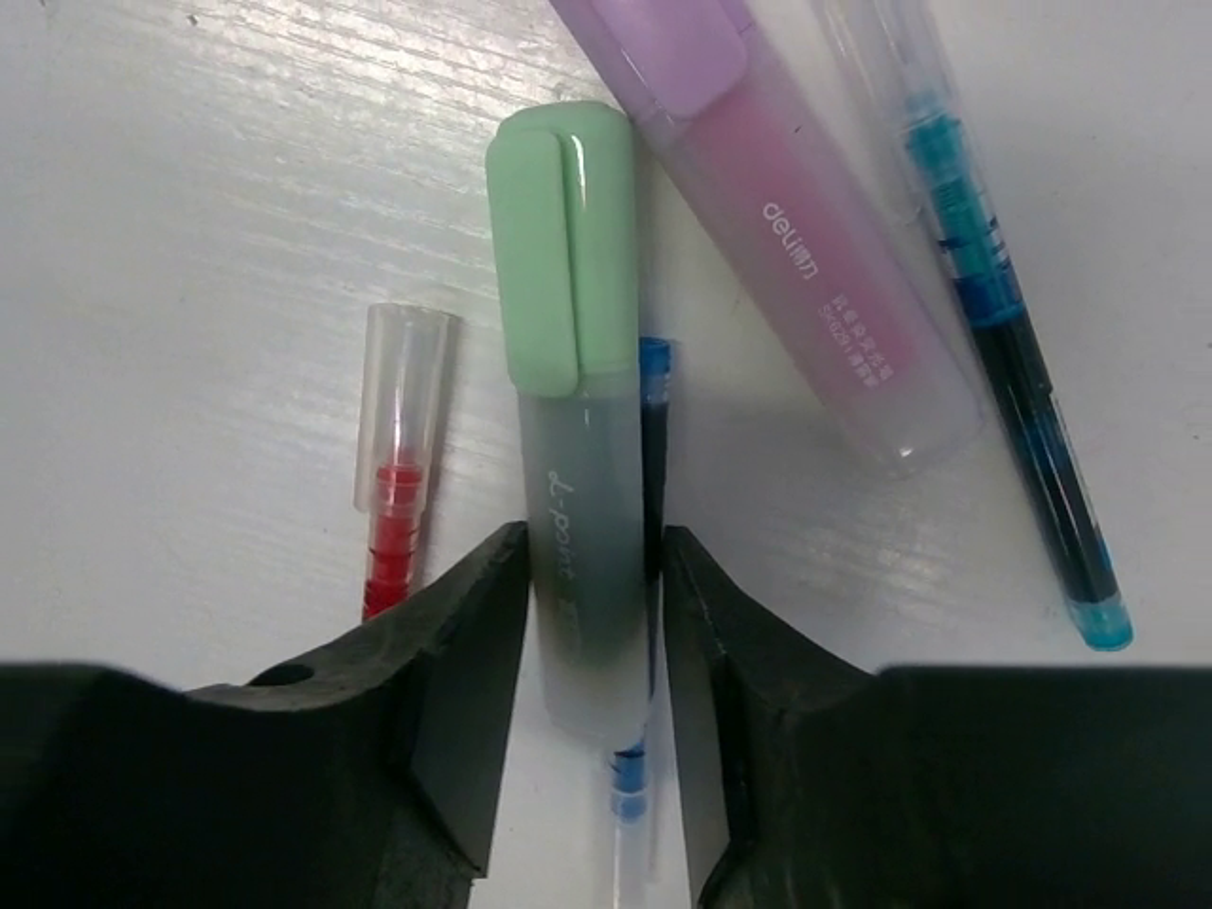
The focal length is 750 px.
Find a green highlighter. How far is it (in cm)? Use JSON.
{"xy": [561, 160], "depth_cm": 11.0}
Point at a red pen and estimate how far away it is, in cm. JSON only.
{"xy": [406, 336], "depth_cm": 13.9}
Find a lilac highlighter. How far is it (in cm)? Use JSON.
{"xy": [692, 71], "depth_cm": 10.8}
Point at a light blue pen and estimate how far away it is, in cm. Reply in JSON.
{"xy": [891, 48], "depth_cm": 11.8}
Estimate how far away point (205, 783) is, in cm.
4.4
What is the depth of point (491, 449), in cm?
14.7
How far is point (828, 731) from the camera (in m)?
0.043
